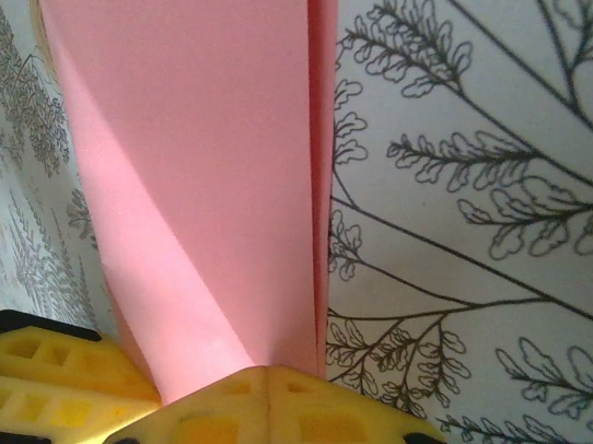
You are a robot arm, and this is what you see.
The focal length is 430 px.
**In the robot's wrist image, does the tool tip move up or down to aim at the pink sheet at x=182, y=56? Answer in JSON.**
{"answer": "up"}

**how far do the fingers have to go forward to get to the pink sheet at x=182, y=56
I need it in cm. Answer in JSON.**
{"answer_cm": 2}

